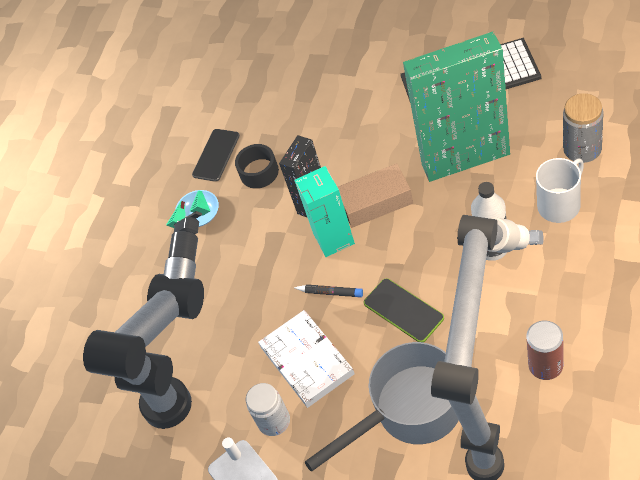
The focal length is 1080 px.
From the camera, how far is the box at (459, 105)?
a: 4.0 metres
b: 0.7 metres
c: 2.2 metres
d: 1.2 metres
c
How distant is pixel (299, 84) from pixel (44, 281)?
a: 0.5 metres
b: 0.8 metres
b
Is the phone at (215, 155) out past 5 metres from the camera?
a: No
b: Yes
a
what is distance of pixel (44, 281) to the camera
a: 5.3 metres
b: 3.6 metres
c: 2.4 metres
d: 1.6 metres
c
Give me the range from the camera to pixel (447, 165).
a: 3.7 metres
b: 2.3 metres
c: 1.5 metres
b
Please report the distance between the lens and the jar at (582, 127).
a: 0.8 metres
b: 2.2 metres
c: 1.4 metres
b
